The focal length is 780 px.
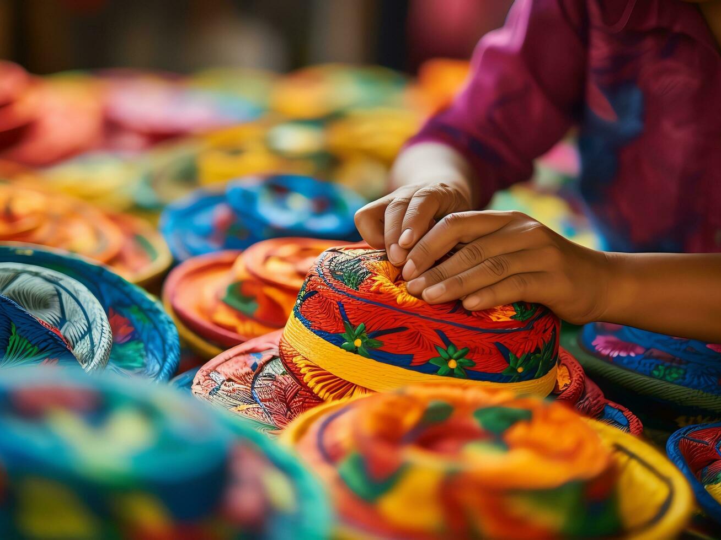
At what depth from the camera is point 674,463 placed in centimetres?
83

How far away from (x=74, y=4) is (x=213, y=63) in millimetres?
1120

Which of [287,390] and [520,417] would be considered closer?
[520,417]

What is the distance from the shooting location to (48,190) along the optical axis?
157 centimetres

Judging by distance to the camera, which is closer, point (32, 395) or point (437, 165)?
point (32, 395)

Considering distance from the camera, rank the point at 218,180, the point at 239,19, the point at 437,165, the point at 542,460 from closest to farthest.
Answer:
the point at 542,460 < the point at 437,165 < the point at 218,180 < the point at 239,19

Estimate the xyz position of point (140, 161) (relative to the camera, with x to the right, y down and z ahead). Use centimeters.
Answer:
(-55, -27, 194)

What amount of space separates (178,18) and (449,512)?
5.80 m

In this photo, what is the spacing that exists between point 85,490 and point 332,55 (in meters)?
4.04

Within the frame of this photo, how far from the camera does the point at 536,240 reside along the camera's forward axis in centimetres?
88

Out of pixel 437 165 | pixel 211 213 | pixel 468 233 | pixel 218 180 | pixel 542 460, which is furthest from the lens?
pixel 218 180

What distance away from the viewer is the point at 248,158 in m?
1.88

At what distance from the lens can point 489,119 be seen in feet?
4.37

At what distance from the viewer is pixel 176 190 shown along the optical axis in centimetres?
178

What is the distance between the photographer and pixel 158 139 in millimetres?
2103

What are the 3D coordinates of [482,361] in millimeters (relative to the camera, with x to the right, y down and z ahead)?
(129, 98, 834)

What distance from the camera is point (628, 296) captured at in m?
0.92

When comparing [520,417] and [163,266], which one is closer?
[520,417]

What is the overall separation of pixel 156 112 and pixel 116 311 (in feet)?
4.24

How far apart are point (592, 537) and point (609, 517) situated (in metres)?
0.02

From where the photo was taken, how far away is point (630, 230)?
1.22 metres

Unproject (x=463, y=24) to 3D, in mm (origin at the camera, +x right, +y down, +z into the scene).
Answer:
(455, -1091, 3480)

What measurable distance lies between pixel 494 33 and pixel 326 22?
307 centimetres
